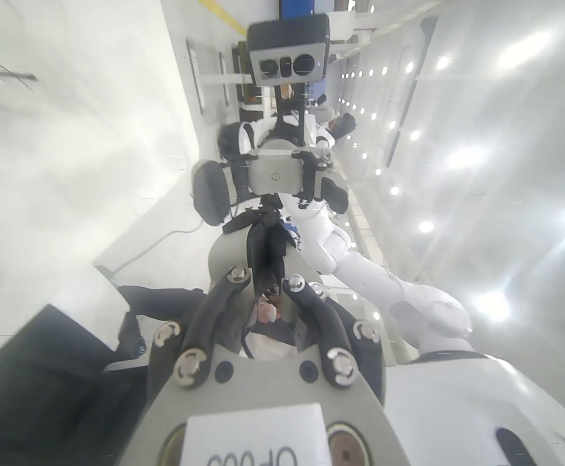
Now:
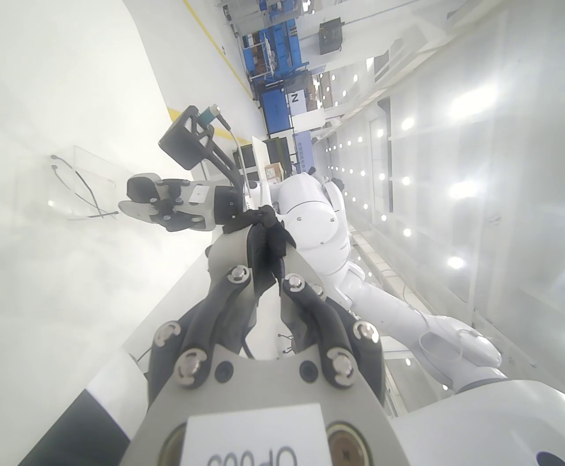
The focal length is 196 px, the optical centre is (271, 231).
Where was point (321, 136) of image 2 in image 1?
[342, 54]
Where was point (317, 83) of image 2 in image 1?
out of view
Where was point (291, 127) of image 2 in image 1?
hidden
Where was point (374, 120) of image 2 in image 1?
[408, 47]
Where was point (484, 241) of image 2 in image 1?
[459, 212]
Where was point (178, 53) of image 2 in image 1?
out of view
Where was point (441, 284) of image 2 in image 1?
[405, 244]
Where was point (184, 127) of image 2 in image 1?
moved
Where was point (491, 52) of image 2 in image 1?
out of view
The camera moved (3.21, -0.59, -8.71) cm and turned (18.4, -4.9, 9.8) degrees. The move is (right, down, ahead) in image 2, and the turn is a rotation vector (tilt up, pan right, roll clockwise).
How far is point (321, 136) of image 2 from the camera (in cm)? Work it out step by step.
Match in image 1: (342, 54)
Lens distortion: small
Corrected for the turn = (342, 54) rotated by (-18.4, 4.9, -9.8) degrees = (324, 134)
Shift in x = 324 − 321 = 3 px, too small to triangulate
Depth ≈ 607.6 cm
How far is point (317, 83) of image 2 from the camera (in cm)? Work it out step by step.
Match in image 1: out of view, so can't triangulate
Depth ≈ 558.9 cm
